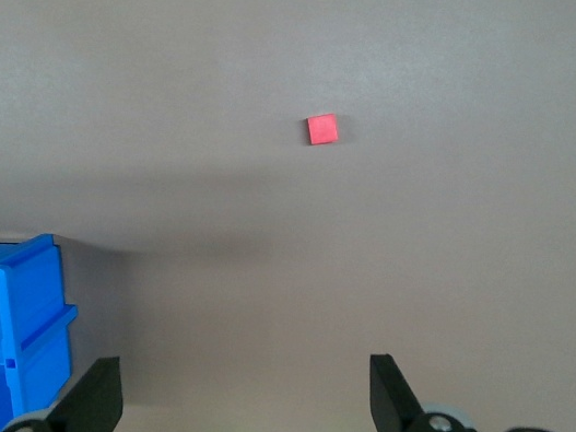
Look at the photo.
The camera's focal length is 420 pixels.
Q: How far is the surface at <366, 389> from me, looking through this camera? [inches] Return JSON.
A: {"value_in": 26.3}
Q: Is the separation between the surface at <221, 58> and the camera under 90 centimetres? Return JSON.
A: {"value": true}
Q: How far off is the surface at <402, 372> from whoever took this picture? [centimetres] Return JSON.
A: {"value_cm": 66.0}
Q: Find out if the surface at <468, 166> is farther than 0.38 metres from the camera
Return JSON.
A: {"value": true}
